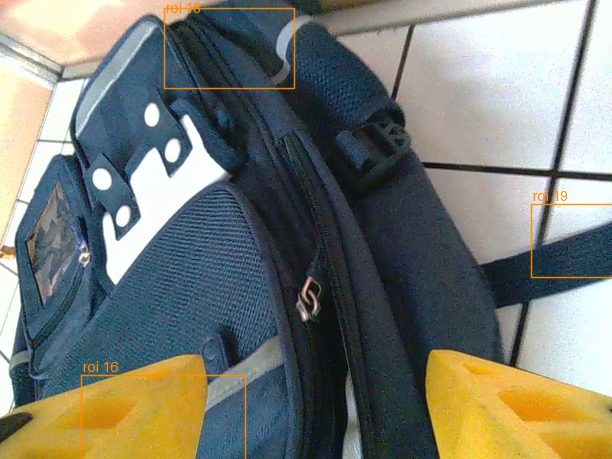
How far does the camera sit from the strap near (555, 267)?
178mm
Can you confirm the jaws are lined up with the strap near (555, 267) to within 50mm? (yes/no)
no
